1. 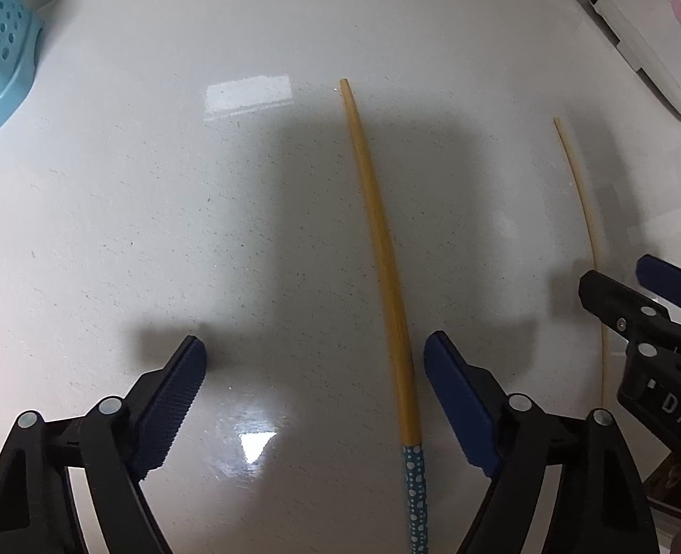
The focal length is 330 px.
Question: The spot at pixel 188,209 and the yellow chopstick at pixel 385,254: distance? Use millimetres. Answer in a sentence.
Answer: A straight line from the spot at pixel 188,209 to the yellow chopstick at pixel 385,254 would be 85 millimetres long.

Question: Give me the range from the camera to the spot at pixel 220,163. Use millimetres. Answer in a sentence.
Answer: The spot at pixel 220,163 appears at a camera distance of 129 millimetres.

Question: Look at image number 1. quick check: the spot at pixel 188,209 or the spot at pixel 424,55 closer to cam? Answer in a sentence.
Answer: Of the spot at pixel 424,55 and the spot at pixel 188,209, the one nearer the lens is the spot at pixel 188,209.

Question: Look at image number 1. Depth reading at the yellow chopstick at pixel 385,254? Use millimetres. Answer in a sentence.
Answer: The photo places the yellow chopstick at pixel 385,254 at a depth of 127 millimetres.

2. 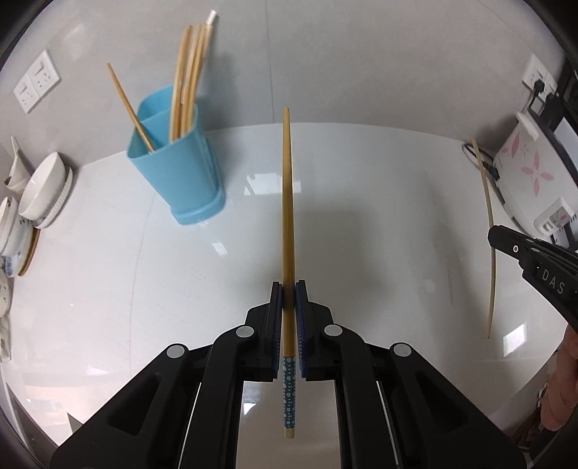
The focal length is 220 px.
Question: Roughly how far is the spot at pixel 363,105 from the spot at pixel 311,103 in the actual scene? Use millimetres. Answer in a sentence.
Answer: The actual distance between the spot at pixel 363,105 and the spot at pixel 311,103 is close to 94 millimetres.

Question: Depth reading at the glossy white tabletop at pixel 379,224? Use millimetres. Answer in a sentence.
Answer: In camera coordinates, the glossy white tabletop at pixel 379,224 has a depth of 281 millimetres.

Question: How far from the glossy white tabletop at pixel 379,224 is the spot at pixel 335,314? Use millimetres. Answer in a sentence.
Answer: Taking depth into account, the spot at pixel 335,314 and the glossy white tabletop at pixel 379,224 are 135 millimetres apart.

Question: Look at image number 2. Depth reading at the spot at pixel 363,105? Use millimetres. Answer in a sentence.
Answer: The spot at pixel 363,105 appears at a camera distance of 326 millimetres.

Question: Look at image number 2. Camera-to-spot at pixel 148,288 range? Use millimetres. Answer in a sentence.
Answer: In camera coordinates, the spot at pixel 148,288 has a depth of 248 millimetres.

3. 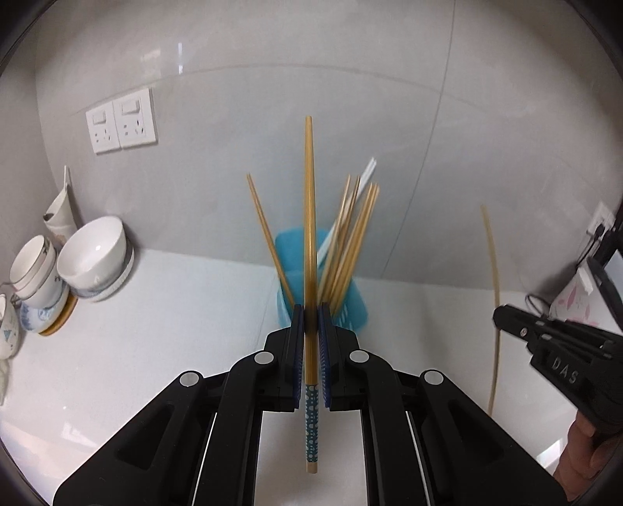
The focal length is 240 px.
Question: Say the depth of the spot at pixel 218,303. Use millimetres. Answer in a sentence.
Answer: The z-distance from the camera to the spot at pixel 218,303 is 380 millimetres.

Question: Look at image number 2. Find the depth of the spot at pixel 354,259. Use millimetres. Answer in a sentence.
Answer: The range from the camera to the spot at pixel 354,259 is 262 millimetres.

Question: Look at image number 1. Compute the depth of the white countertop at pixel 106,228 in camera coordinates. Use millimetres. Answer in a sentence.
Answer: The z-distance from the camera to the white countertop at pixel 106,228 is 121 millimetres.

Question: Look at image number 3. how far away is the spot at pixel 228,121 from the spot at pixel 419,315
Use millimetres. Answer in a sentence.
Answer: The actual distance between the spot at pixel 419,315 and the spot at pixel 228,121 is close to 433 millimetres.

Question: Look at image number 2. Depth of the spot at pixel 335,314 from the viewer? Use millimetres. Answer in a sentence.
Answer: The scene depth at the spot at pixel 335,314 is 234 millimetres.

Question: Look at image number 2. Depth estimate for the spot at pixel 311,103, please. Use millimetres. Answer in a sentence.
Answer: The spot at pixel 311,103 appears at a camera distance of 328 millimetres.

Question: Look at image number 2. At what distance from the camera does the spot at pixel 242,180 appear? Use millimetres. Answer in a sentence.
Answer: The spot at pixel 242,180 sits 316 millimetres from the camera.

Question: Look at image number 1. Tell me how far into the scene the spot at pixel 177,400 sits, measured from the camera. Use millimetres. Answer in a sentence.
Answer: The spot at pixel 177,400 appears at a camera distance of 85 millimetres.

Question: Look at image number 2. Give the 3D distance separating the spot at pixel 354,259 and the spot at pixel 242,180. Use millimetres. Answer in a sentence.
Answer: Taking depth into account, the spot at pixel 354,259 and the spot at pixel 242,180 are 193 millimetres apart.

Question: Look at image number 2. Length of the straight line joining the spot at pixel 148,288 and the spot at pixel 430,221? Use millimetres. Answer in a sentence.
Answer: The distance separating the spot at pixel 148,288 and the spot at pixel 430,221 is roughly 412 millimetres.

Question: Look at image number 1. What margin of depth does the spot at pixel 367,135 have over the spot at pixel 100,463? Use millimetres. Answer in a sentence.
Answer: Measured from the camera, the spot at pixel 367,135 sits behind the spot at pixel 100,463 by 90 millimetres.

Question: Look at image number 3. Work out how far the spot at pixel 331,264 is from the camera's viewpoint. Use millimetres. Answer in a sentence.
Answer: The spot at pixel 331,264 appears at a camera distance of 275 millimetres.

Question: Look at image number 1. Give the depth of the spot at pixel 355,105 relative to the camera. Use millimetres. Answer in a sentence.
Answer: Measured from the camera, the spot at pixel 355,105 is 137 millimetres away.

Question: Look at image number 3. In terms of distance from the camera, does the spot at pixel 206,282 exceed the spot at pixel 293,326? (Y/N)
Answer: Y

